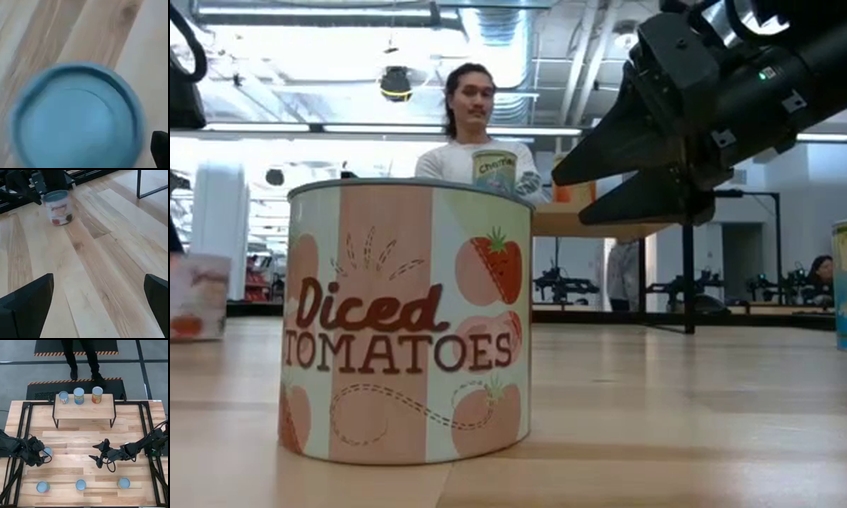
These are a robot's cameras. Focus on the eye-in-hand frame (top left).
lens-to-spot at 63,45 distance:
19 centimeters
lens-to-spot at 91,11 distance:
20 centimeters
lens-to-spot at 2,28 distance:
19 centimeters
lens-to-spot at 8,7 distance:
20 centimeters
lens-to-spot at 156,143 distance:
11 centimeters
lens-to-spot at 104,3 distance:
21 centimeters
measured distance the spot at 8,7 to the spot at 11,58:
5 centimeters
